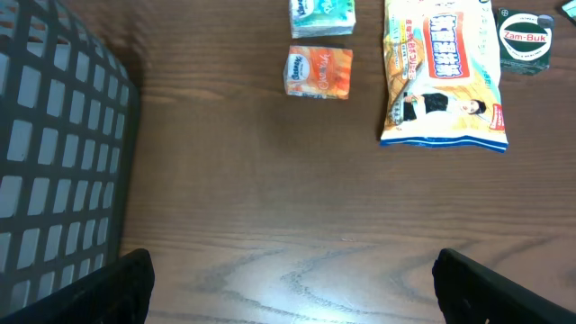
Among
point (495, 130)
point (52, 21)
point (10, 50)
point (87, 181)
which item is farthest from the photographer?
point (495, 130)

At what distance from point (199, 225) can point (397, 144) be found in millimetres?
248

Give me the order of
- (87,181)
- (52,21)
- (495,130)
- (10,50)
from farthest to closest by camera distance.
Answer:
1. (495,130)
2. (87,181)
3. (52,21)
4. (10,50)

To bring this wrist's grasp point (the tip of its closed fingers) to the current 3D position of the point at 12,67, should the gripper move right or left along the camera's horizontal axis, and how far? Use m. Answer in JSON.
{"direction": "left", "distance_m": 0.167}

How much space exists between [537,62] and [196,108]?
1.284 ft

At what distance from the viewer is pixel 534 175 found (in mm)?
328

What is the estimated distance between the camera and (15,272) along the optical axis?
18.8 centimetres

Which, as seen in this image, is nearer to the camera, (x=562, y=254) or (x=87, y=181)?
(x=87, y=181)

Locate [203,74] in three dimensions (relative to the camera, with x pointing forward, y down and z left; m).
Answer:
(0.359, -0.109, 0.107)

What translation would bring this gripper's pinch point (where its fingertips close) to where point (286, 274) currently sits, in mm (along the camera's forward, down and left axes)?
(233, 92, 3)

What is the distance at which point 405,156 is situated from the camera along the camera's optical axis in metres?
0.337

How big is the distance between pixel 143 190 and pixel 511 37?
45.6 centimetres

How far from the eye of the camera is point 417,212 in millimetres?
329

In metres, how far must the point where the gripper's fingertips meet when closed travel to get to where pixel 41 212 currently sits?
0.207

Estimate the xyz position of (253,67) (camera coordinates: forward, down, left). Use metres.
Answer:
(0.357, -0.117, 0.046)

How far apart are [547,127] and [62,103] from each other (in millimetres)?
481

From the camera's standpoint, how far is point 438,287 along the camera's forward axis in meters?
0.091

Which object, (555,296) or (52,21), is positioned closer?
(52,21)

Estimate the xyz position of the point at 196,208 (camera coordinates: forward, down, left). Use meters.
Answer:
(0.341, 0.054, 0.110)

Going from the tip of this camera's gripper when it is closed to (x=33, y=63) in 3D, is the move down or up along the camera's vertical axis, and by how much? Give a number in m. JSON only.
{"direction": "up", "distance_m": 0.099}

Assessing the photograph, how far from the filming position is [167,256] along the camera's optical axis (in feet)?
1.103

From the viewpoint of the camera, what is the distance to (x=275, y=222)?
33.5 centimetres

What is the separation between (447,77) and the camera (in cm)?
30.5

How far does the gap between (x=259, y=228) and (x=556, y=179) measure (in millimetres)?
340

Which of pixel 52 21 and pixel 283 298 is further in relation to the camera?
pixel 283 298

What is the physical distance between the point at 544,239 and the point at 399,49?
0.866 ft

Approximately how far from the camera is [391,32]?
33.1cm
